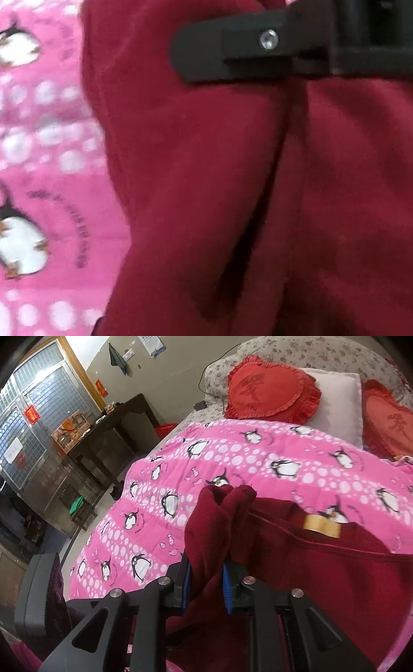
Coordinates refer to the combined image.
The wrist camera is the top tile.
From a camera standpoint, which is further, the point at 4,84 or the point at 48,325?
the point at 4,84

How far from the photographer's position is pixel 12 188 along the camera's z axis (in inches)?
7.61

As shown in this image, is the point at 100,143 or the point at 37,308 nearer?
the point at 37,308

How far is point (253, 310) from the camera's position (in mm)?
81

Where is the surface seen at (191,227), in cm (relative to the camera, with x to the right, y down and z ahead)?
(-0.3, 1.3, 7.9)

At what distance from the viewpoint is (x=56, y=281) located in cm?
17.7

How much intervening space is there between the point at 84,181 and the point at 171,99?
128mm

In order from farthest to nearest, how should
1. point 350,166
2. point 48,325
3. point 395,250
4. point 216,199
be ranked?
point 350,166 → point 395,250 → point 48,325 → point 216,199

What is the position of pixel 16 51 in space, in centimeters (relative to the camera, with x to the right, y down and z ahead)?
(-12.9, -8.3, 21.5)

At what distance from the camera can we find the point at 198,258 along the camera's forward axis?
0.077 m

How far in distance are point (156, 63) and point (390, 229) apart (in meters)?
0.168

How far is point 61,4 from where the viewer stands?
0.251 m

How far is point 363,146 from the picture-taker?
217 millimetres

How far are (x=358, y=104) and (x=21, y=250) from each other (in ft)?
0.758

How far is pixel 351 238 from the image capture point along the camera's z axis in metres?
0.185

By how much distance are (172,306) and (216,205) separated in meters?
0.024

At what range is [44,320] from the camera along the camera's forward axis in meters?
0.163
